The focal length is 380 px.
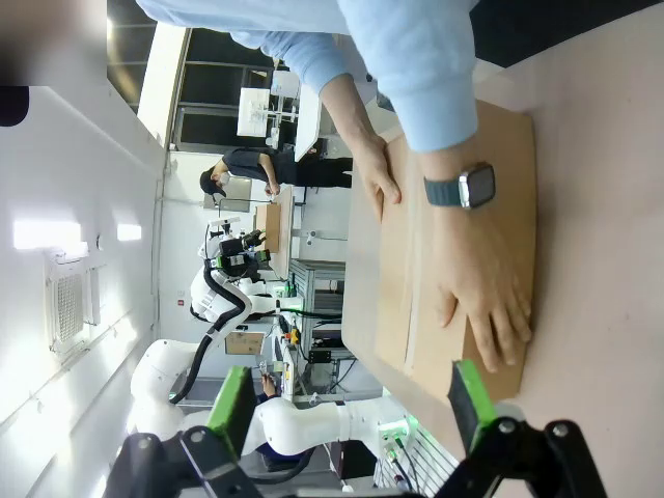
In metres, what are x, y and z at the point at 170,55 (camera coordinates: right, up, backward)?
(-2.535, 3.177, -4.864)

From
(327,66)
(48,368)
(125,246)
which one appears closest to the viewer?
(327,66)

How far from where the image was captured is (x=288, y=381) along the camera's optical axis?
2.324 metres

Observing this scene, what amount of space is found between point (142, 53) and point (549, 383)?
6.397 m

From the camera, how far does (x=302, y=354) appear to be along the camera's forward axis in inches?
91.29

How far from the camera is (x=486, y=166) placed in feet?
1.021

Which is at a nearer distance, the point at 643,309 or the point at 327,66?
the point at 643,309

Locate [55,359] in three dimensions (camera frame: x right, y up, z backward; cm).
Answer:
(-202.3, -73.2, -212.9)

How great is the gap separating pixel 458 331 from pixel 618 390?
0.189 metres

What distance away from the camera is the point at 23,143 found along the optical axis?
1.657 meters

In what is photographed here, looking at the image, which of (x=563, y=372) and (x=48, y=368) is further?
(x=48, y=368)

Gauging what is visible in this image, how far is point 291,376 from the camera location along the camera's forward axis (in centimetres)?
231.8

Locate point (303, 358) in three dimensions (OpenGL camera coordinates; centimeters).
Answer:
(-19.1, -64.2, -235.9)

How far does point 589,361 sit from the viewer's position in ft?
1.019

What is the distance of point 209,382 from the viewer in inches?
194.14

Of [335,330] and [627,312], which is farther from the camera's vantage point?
[335,330]

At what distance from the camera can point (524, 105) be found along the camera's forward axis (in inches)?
16.30

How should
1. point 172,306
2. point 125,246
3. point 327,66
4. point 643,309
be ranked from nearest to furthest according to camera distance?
point 643,309
point 327,66
point 125,246
point 172,306

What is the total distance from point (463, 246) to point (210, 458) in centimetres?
30.6

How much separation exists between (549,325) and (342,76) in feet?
1.609

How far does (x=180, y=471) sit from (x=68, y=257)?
10.130 ft

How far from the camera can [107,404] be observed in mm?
3045

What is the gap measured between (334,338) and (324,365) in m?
0.273
